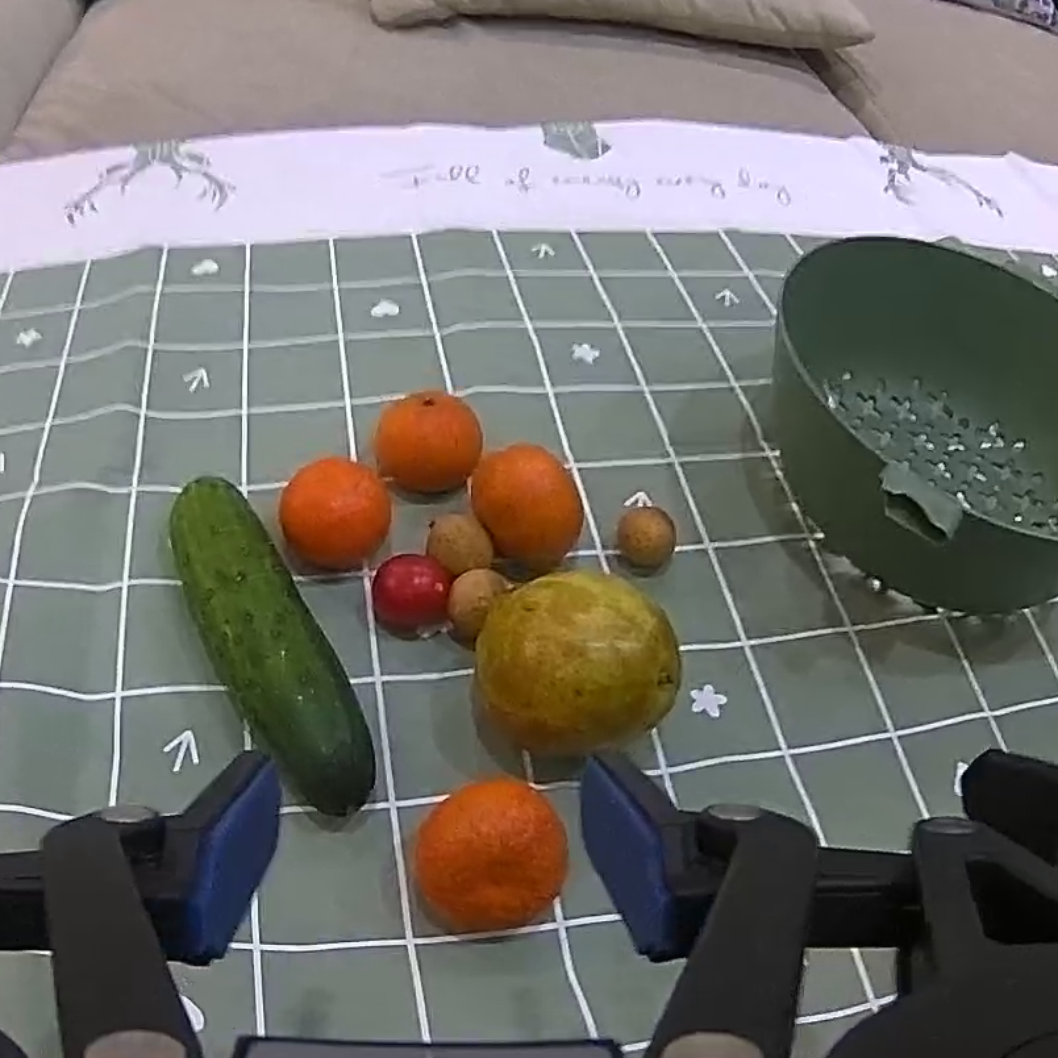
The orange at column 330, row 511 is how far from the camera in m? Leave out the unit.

0.367

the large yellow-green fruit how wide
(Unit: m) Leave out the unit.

0.064

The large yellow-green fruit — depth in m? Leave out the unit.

0.294

